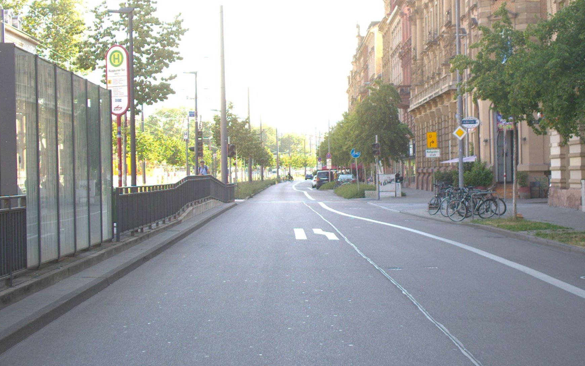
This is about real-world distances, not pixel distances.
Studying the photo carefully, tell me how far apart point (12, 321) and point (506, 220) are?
81.6 feet

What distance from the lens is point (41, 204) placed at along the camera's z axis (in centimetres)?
1416

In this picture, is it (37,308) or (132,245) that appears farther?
(132,245)

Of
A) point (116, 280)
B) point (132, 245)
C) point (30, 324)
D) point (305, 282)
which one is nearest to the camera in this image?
point (30, 324)

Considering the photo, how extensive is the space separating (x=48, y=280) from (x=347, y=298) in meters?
3.62

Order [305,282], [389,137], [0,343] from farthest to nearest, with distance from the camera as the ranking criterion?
[389,137], [305,282], [0,343]

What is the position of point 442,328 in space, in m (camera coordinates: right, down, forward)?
(1.51, 1.45, 11.56)

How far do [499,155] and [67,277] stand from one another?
46.3 m

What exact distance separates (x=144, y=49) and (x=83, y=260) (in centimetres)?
1026

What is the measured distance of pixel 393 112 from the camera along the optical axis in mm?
72873

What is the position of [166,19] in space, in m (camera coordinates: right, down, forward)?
(-2.76, -3.56, 25.23)

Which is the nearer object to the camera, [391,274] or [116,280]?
[116,280]

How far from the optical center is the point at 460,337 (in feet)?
35.6

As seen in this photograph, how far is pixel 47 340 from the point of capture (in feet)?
34.1

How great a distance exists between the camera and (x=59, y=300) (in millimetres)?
12535

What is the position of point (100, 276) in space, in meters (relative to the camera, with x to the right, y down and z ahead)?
(-2.56, 1.24, 15.34)

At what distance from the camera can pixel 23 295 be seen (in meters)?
12.0

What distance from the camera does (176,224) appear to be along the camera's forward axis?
2802 centimetres

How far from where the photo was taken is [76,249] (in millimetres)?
16136

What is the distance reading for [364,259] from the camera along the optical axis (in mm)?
20799

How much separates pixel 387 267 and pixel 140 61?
23.5ft

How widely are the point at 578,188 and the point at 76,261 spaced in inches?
1151
